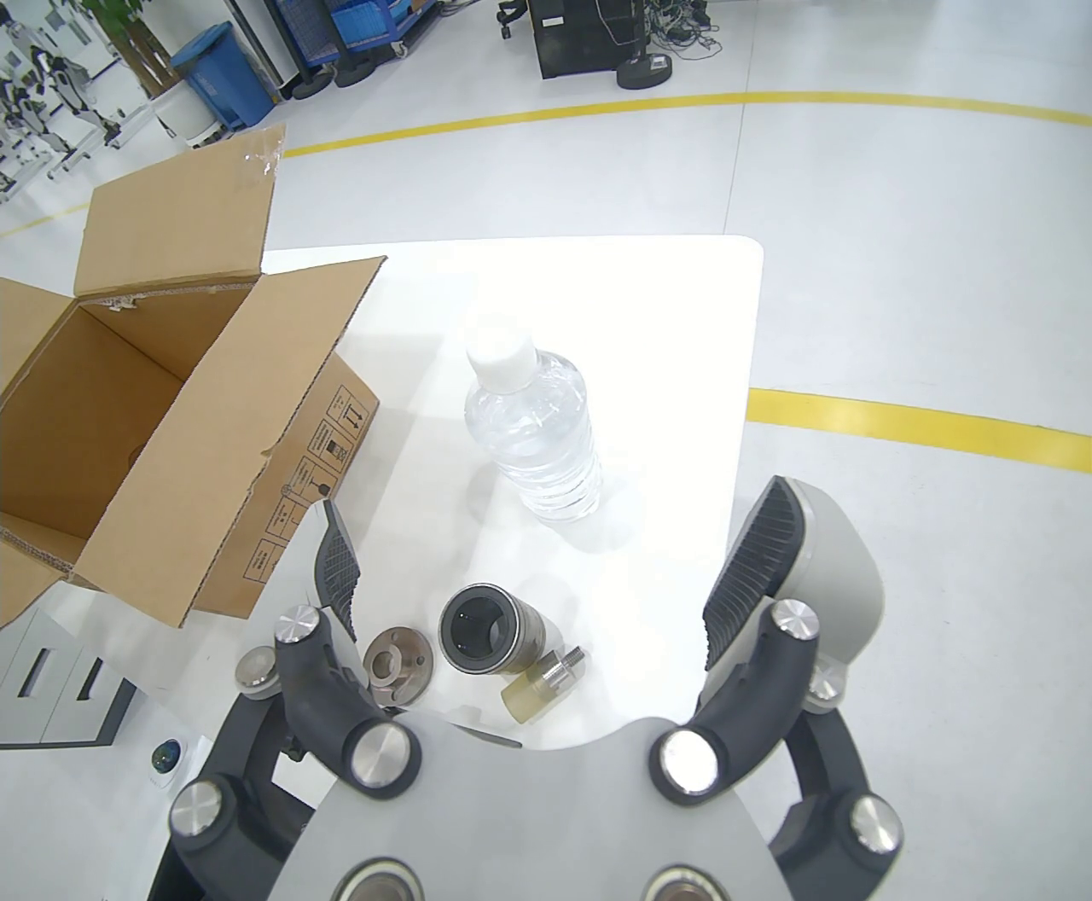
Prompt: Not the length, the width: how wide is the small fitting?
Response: About 2.6 centimeters.

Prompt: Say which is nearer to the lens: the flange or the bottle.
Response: It's the bottle.

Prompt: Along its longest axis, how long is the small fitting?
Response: I'd put the small fitting at 5.9 centimeters.

